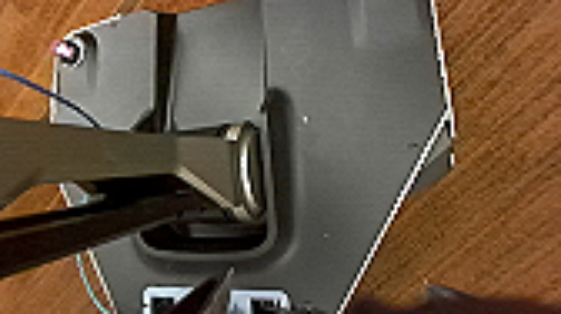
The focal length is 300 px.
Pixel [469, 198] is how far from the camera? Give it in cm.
Roughly 54.1 centimeters.

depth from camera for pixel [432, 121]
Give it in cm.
The camera is 37.0 centimeters from pixel [432, 121].

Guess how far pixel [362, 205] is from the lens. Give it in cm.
That's 37.4 centimeters.

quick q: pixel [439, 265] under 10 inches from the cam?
no

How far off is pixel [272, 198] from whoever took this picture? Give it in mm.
379 millimeters from the camera.

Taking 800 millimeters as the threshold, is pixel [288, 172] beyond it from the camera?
no

